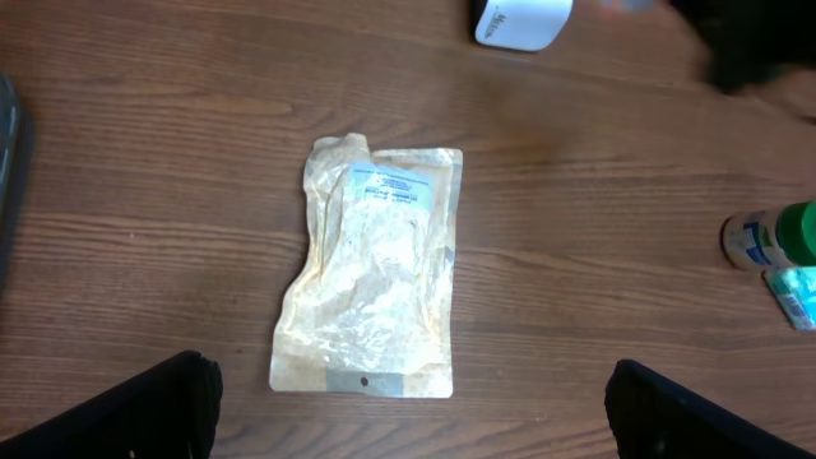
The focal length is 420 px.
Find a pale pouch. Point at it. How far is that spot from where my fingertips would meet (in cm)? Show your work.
Where the fingertips would meet: at (405, 377), depth ~ 9.5 cm
Pale pouch: at (376, 268), depth ~ 35.2 cm
Ahead = object depth - fingertip depth = 35.2 - 9.5 = 25.7 cm
Right of the fingertips ~ -2.7 cm
Down from the fingertips ~ -0.2 cm
Total distance = sqrt(ahead**2 + right**2 + down**2) = sqrt(25.7**2 + (-2.7)**2 + (-0.2)**2) = 25.8 cm
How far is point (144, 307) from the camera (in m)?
0.33
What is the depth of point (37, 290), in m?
0.32
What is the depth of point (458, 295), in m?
0.40
